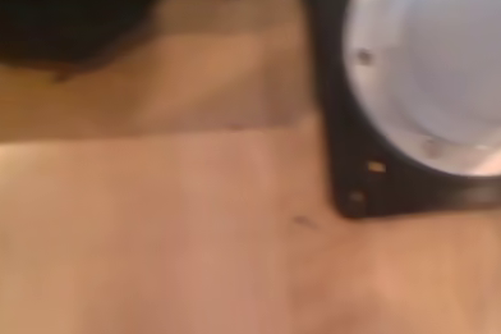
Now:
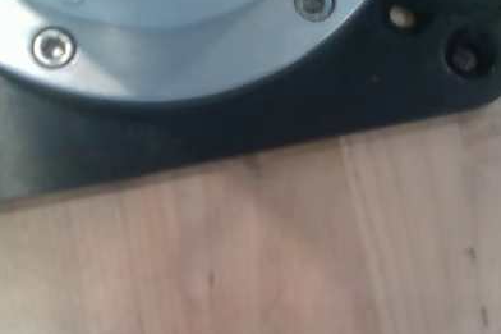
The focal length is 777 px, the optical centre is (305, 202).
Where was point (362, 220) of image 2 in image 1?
out of view
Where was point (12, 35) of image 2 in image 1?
[417, 142]
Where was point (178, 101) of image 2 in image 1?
[482, 178]
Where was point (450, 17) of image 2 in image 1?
out of view
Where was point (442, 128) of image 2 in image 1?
out of view
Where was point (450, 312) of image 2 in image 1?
out of view
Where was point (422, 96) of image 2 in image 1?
out of view
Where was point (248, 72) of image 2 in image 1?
out of view
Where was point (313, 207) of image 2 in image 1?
out of view
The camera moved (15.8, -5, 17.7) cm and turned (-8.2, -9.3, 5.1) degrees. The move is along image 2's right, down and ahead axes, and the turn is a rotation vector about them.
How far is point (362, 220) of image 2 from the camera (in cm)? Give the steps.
Same point in image 1: out of view, so can't triangulate
Estimated depth ≈ 17.6 cm
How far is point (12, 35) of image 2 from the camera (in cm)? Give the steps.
Same point in image 1: (417, 142)
Lens distortion: small
Corrected for the turn = (417, 142) rotated by (8.2, 9.3, -5.1) degrees = (543, 7)
Shift in x = 543 - 12 = 531 px
Pixels from centre = 543 - 305 = 238 px
Depth = (focal length × move right - pixels from centre × move ahead) / shift = (777 × 15.8 - 238 × 17.7) / 531 = (12276.6 - 4212.6) / 531 = 8064 / 531 = 15.2 cm
